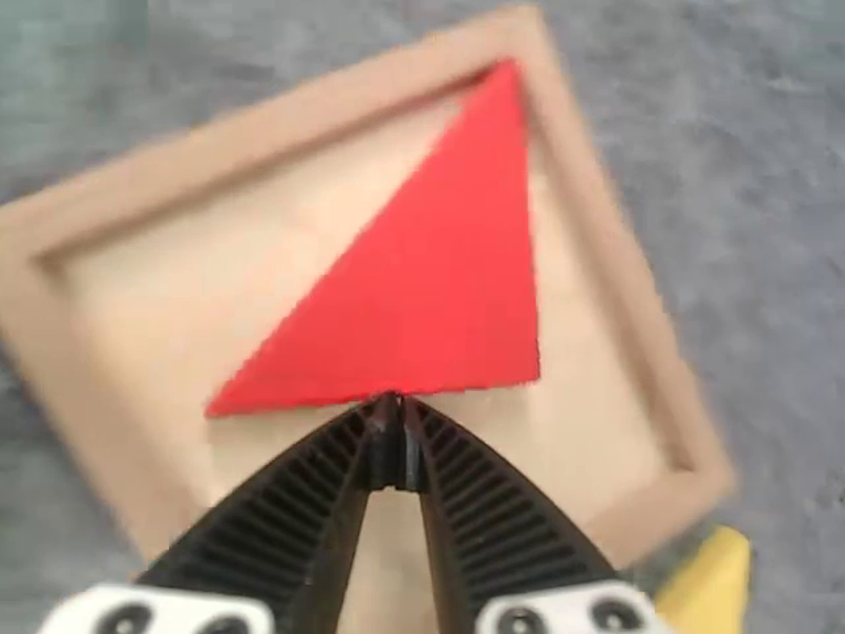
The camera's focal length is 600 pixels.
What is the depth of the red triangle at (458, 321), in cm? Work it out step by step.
Physical span ≈ 5.0 cm
Opposite edges: (357, 236), (529, 381)
Span in the image = √((529 - 357)² + (381 - 236)²) = 225 px
Distance from the camera = focal length × physical span / span in the image = 600 × 5.0 / 225 = 13.3 cm
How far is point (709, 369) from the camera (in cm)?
15.6
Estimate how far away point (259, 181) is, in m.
0.126
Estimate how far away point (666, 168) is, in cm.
15.1
